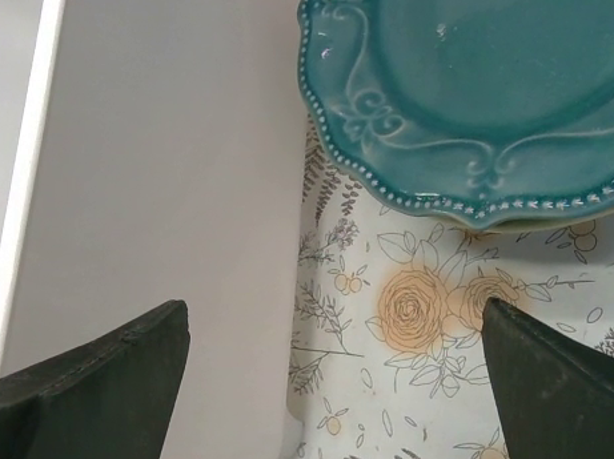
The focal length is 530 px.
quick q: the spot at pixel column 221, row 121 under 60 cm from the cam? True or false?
True.
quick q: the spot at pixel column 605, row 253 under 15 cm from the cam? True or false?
False.
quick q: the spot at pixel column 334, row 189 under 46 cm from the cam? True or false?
True.
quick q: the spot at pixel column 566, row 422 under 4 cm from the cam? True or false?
False.
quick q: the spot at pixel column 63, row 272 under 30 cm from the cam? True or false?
True.
